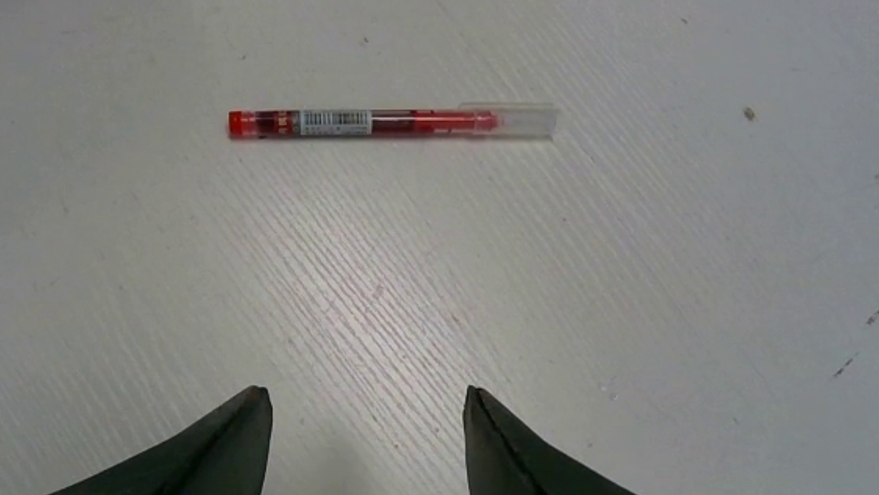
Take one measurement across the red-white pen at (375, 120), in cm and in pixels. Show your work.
Real span ≈ 14.2 cm
Edge pixels: (229, 120), (557, 120)
Span in pixels = 557 − 229 = 328 px
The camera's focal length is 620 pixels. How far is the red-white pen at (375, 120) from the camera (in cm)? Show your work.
Distance = focal length × real span ÷ span in pixels = 620 × 14.2 ÷ 328 = 26.8 cm
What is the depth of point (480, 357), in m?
0.253
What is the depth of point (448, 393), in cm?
24.8
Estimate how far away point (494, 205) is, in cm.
26.5
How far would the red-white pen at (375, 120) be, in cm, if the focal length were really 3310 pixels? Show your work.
Distance = focal length × real span ÷ span in pixels = 3310 × 14.2 ÷ 328 = 143.3 cm
